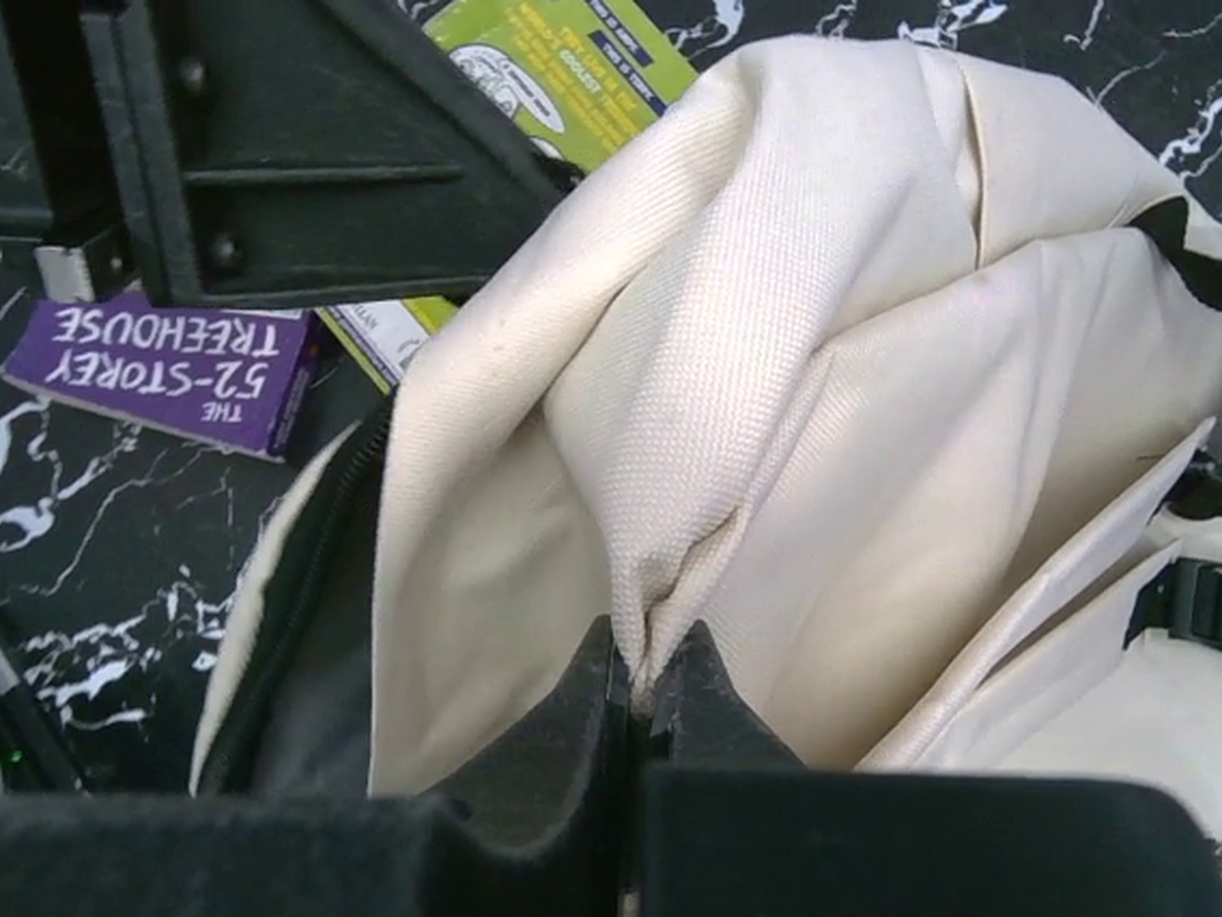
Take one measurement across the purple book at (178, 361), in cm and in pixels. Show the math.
Physical span ~ 13.6 cm
Opposite edges: (28, 328), (305, 390)
Span in the image = sqrt((305 - 28)**2 + (390 - 328)**2) = 284 px
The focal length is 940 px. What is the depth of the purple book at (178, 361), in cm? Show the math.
Distance from the camera = focal length * physical span / span in the image = 940 * 13.6 / 284 = 45.0 cm
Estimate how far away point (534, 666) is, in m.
0.174
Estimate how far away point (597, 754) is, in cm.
8.5
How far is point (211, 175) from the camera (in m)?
0.160
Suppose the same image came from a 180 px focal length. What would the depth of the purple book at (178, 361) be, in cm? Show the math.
Distance from the camera = focal length * physical span / span in the image = 180 * 13.6 / 284 = 8.6 cm
